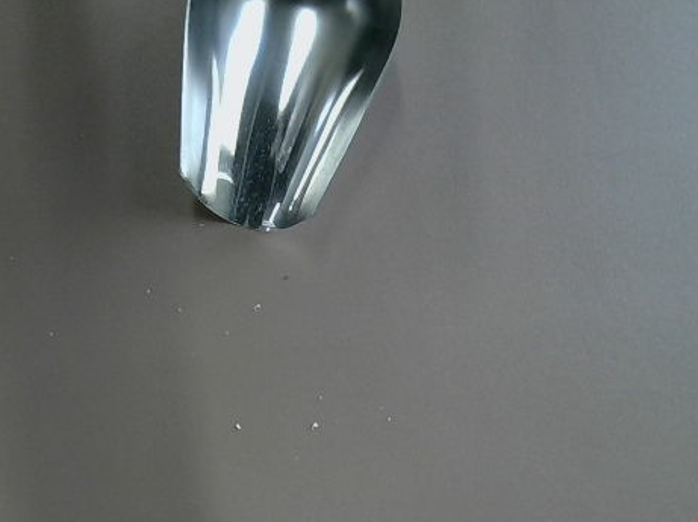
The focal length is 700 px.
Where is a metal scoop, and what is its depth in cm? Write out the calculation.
Location: (279, 105)
Endpoints: (180, 107), (365, 111)
Size in pixels = √((365 − 180)² + (111 − 107)²) = 185 px
Actual size ≈ 8.7 cm
Depth = focal length × actual size / size in pixels = 700 × 8.7 / 185 = 32.9 cm
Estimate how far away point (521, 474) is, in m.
0.36
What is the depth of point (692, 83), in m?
0.35
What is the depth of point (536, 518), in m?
0.36
